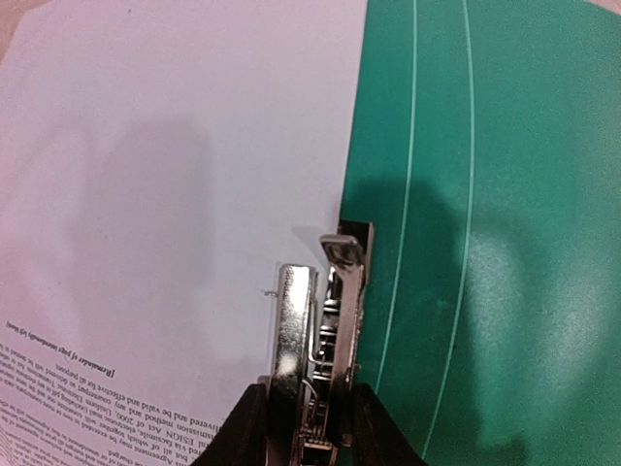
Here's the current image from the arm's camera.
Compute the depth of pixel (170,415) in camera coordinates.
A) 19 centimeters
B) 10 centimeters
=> B) 10 centimeters
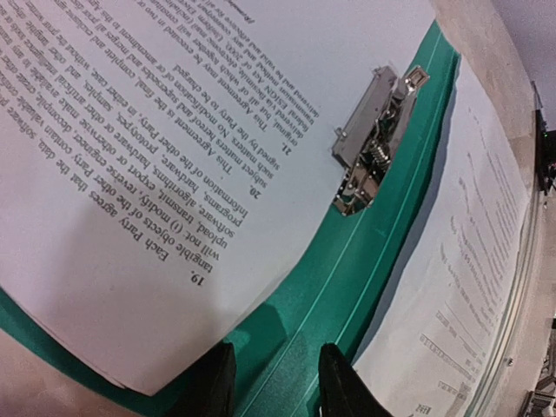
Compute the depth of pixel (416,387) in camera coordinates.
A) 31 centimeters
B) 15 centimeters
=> B) 15 centimeters
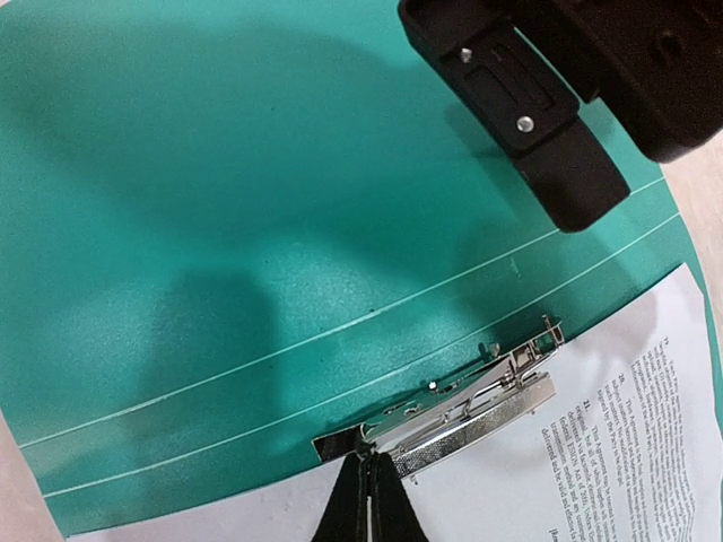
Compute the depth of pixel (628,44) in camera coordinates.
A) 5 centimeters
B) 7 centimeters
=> A) 5 centimeters
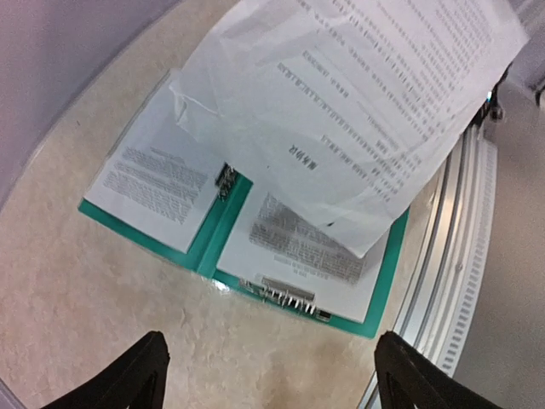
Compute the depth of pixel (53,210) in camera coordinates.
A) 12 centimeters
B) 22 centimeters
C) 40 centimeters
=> C) 40 centimeters
